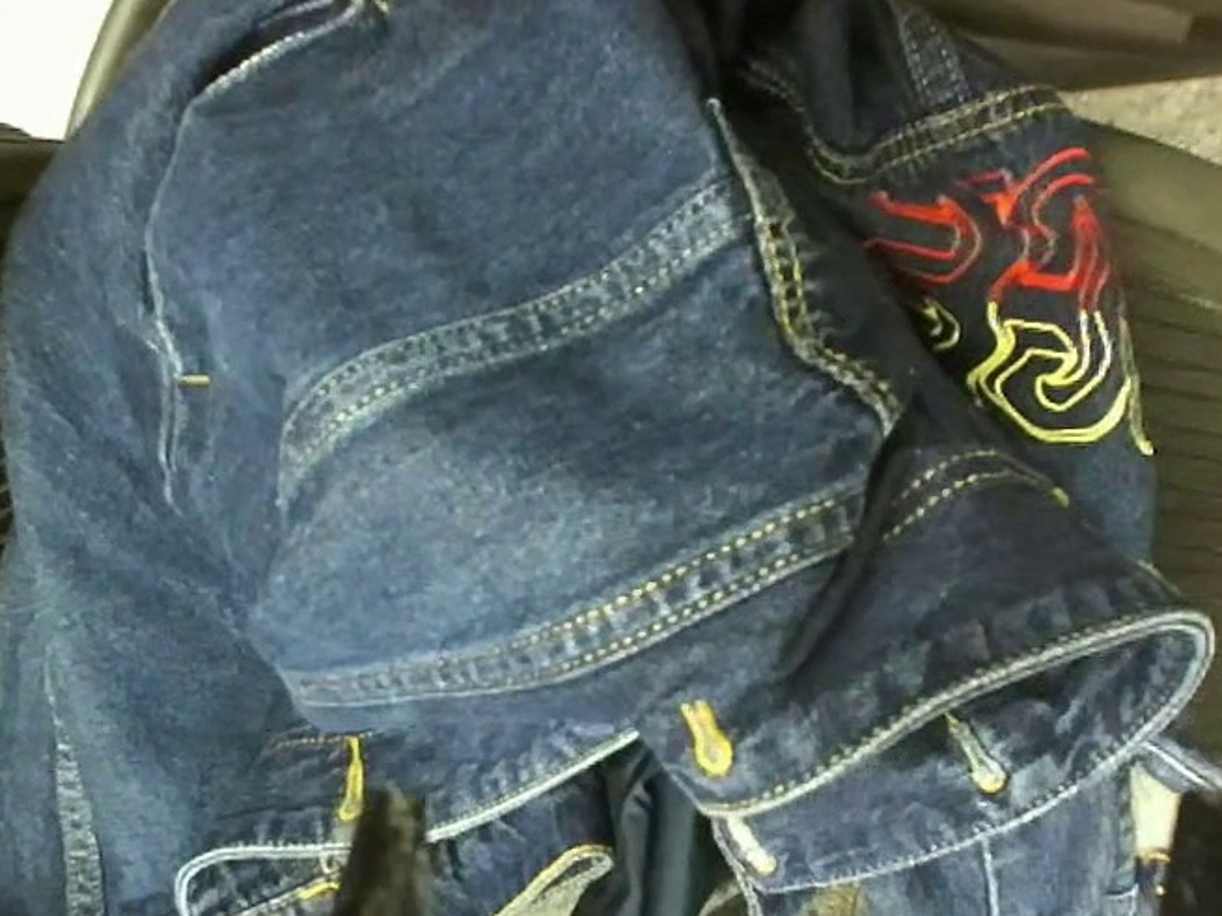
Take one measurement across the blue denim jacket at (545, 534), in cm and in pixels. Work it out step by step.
Actual span ≈ 35.1 cm
Opposite edges: (13, 534), (1148, 534)
Span in the image = 1148 − 13 = 1135 px
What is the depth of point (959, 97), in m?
0.373
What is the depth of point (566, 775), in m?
0.405
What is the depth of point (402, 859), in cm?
13.8
